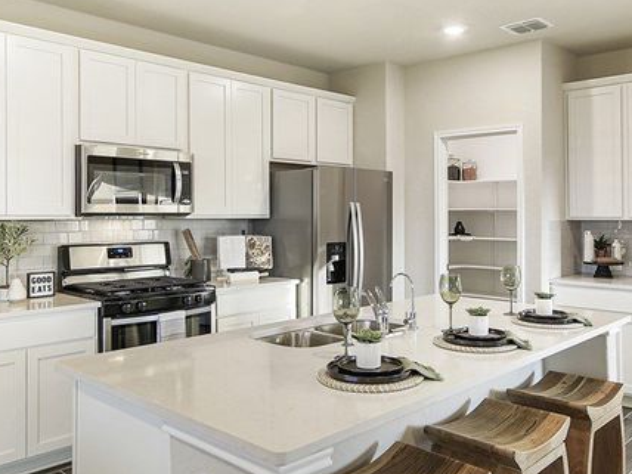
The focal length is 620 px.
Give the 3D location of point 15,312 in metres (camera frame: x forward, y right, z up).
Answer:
(3.39, -1.55, -0.38)

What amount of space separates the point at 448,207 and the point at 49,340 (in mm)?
3432

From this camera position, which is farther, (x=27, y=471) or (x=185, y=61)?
(x=185, y=61)

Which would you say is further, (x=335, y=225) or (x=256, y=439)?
(x=335, y=225)

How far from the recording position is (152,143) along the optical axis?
4261mm

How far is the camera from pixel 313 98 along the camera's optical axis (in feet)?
17.5

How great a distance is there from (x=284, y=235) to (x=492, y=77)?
2138 mm

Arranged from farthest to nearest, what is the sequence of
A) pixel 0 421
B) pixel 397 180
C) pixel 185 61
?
1. pixel 397 180
2. pixel 185 61
3. pixel 0 421

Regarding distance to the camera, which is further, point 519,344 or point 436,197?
point 436,197

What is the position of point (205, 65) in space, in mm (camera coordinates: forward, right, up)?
(4783, -835, 1321)

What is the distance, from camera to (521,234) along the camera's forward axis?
15.7 feet

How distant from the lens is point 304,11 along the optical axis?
13.6 ft

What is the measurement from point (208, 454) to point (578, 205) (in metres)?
4.16

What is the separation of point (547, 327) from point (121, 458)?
172 centimetres

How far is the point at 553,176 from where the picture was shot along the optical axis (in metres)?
4.80

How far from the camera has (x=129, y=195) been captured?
4.13 meters

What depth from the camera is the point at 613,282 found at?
4505mm

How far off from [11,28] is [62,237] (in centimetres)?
131

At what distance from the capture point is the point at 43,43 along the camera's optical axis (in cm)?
374

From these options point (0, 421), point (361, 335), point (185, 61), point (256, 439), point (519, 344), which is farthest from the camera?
point (185, 61)

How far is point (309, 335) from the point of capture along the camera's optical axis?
266 cm

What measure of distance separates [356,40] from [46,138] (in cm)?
240

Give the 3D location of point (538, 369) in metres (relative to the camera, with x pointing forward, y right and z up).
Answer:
(2.96, 1.07, -0.63)
